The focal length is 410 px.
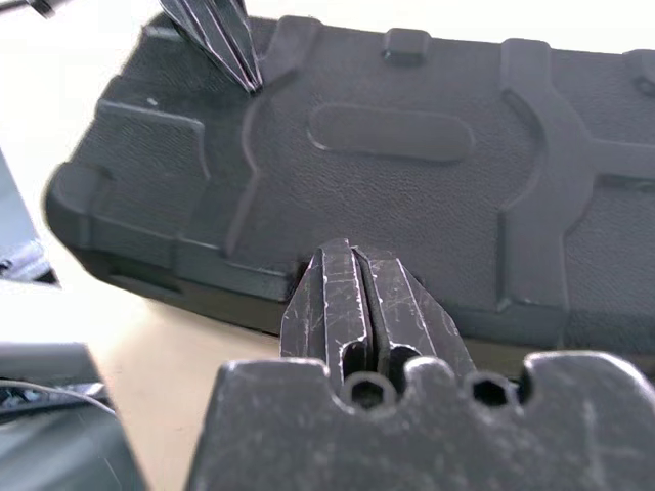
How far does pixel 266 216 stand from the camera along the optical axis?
12.8 cm

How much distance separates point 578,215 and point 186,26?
16.0cm

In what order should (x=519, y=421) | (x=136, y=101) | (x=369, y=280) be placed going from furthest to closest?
(x=136, y=101) → (x=369, y=280) → (x=519, y=421)

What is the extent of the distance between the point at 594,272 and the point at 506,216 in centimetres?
3.1

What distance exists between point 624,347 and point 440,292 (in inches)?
2.15

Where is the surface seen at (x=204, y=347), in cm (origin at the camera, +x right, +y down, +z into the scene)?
(-5.2, 4.6, 17.6)

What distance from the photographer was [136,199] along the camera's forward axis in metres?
0.144

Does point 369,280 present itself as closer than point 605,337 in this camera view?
Yes

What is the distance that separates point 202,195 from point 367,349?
89 millimetres

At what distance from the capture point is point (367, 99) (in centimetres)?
15.1

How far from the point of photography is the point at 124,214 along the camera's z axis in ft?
0.467

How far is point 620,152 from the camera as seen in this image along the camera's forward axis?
14.3 centimetres

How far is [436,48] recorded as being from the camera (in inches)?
6.51

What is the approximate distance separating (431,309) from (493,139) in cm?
9.2

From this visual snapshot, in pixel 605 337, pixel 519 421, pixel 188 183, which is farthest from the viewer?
pixel 188 183

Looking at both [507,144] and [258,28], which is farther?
[258,28]

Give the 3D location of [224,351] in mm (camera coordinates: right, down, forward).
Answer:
(-42, 48, 175)

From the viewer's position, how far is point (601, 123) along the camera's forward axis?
0.491 ft

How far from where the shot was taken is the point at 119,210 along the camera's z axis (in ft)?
0.469

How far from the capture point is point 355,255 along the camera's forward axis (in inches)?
3.86

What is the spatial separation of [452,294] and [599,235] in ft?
0.188

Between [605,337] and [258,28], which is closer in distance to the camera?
[605,337]

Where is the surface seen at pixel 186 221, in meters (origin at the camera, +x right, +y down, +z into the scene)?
(-0.045, -0.007, 0.134)
